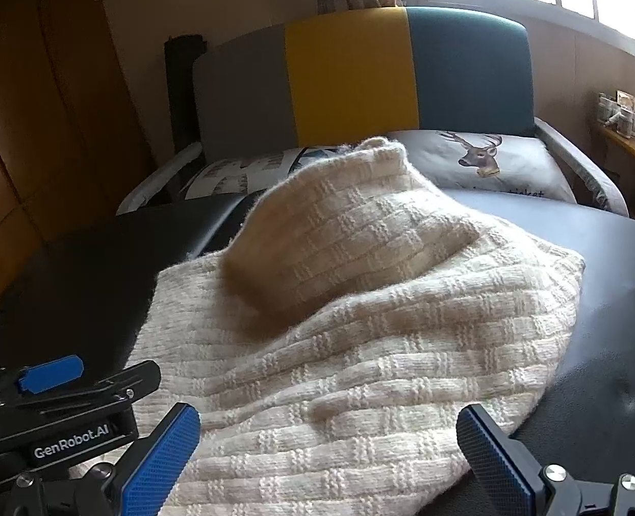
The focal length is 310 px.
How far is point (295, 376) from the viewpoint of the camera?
0.642ft

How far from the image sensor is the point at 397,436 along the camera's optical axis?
14.4 cm

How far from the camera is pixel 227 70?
0.928 metres

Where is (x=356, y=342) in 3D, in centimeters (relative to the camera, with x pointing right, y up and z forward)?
(2.4, -5.3, 19.1)

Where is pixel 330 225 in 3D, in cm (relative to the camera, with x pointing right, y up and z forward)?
(1.0, 2.4, 23.9)

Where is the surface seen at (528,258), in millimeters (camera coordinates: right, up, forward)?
(169, 7, 214)

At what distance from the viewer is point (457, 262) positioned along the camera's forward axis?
0.215 meters

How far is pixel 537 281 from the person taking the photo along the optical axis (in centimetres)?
20.6

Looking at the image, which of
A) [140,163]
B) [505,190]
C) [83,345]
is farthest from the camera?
[140,163]

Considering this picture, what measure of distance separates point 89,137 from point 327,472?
1.511m

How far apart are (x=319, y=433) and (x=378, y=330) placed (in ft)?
0.238

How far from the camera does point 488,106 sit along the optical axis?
2.511 feet

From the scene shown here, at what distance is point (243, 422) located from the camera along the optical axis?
0.181m

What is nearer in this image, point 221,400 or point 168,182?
point 221,400

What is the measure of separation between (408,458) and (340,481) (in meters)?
0.038

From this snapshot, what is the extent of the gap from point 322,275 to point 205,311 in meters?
0.118

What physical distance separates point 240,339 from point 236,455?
0.338 ft

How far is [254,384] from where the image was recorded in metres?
0.204

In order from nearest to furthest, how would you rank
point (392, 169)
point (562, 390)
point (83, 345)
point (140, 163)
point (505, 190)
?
point (562, 390)
point (392, 169)
point (83, 345)
point (505, 190)
point (140, 163)

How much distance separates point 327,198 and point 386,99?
0.766 meters

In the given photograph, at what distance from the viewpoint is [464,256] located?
21.6 centimetres

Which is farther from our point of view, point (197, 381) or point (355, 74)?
point (355, 74)

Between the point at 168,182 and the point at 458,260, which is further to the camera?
the point at 168,182
